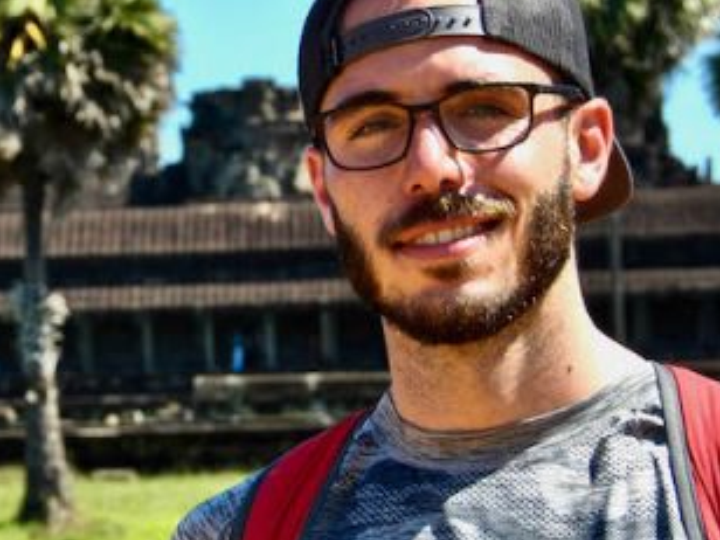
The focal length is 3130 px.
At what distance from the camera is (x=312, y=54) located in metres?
4.27

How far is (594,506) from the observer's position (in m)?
3.97

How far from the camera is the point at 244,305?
74.3m

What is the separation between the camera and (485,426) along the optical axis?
4.10m

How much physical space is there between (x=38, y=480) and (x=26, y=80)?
513 cm

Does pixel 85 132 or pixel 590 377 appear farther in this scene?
pixel 85 132

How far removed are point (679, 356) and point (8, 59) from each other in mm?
34773

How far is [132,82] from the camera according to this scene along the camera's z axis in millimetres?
40768

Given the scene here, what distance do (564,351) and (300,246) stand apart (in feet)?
235

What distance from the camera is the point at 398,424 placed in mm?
4188

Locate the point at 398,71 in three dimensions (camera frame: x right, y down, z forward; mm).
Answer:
(50, -260, 4120)

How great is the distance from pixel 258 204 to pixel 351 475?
239 ft

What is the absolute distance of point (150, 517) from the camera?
40.0 m

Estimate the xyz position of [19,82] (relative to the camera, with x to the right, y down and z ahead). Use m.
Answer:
(-4.35, -2.40, 39.89)

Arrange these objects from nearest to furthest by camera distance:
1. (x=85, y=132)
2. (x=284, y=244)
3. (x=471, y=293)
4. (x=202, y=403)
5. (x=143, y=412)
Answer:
(x=471, y=293), (x=85, y=132), (x=202, y=403), (x=143, y=412), (x=284, y=244)

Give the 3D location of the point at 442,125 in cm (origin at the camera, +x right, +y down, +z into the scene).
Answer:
(11, -19, 411)

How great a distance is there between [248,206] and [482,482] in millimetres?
72805

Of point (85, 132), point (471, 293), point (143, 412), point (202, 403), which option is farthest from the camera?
point (143, 412)

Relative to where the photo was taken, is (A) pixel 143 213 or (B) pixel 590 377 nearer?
(B) pixel 590 377

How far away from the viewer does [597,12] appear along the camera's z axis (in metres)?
40.1

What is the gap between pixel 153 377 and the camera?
233ft

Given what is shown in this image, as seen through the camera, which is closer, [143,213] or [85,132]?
[85,132]

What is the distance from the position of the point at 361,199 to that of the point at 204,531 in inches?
19.8
